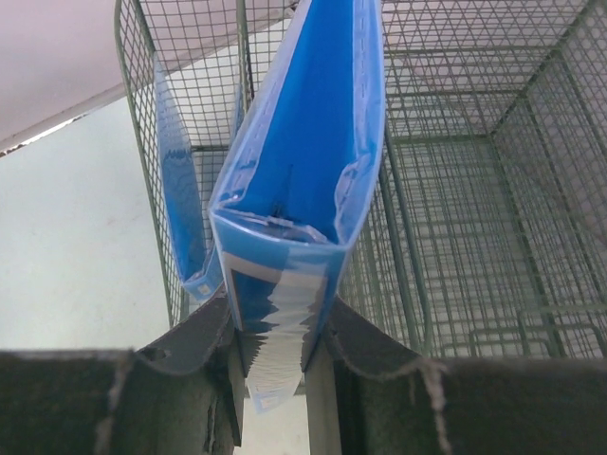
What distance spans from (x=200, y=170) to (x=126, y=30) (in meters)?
0.228

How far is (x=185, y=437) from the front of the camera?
5.2 centimetres

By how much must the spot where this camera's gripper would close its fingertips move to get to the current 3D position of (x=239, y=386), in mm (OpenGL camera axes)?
(-8, -28, 35)

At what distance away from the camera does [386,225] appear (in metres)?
0.480

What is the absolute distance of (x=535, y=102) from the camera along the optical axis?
0.476 m

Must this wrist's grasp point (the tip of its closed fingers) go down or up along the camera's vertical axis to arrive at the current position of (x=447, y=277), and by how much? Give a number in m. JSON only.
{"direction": "down", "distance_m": 0.039}

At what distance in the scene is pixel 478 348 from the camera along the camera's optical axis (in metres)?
0.434

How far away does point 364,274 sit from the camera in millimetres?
466

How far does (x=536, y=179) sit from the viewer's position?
0.528m

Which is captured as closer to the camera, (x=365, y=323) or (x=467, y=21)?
(x=365, y=323)

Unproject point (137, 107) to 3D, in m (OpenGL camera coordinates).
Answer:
(-0.131, 0.094, -0.314)

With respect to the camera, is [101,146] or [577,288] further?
[101,146]

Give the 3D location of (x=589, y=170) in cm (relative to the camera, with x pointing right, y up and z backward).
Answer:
(31.5, 6.3, -46.5)

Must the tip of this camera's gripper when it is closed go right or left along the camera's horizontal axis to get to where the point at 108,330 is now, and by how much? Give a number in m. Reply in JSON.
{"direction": "left", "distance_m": 0.200}

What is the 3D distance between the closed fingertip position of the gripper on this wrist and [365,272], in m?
0.329

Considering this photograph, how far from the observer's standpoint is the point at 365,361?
7.0 cm

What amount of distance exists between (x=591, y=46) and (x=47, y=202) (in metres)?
0.611

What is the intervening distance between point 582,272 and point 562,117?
176 millimetres

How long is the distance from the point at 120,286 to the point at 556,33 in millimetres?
523

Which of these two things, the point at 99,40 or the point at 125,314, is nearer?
the point at 125,314

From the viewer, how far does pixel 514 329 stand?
44.5cm

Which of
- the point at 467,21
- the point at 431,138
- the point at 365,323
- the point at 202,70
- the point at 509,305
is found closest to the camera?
the point at 365,323

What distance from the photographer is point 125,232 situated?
474mm

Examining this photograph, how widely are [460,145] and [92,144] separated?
1.590ft

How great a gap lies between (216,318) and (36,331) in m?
0.434

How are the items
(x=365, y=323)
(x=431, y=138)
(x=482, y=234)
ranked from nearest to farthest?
(x=365, y=323)
(x=482, y=234)
(x=431, y=138)

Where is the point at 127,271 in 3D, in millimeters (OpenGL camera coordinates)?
(-201, -50, -454)
